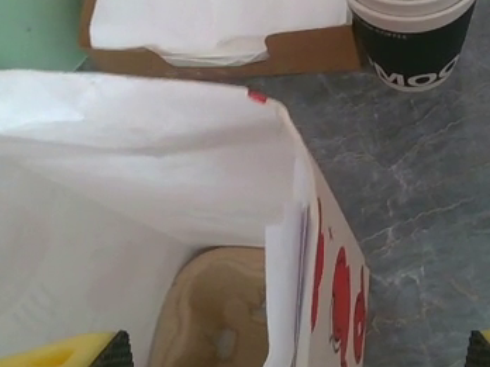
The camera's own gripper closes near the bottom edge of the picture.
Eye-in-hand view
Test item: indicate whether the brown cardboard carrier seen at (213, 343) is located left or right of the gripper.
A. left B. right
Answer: A. left
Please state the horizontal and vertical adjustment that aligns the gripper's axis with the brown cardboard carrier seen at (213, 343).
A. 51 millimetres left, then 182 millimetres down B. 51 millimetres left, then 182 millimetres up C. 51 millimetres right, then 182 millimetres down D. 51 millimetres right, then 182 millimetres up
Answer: A. 51 millimetres left, then 182 millimetres down
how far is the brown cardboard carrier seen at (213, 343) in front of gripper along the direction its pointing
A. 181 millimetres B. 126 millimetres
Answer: A. 181 millimetres
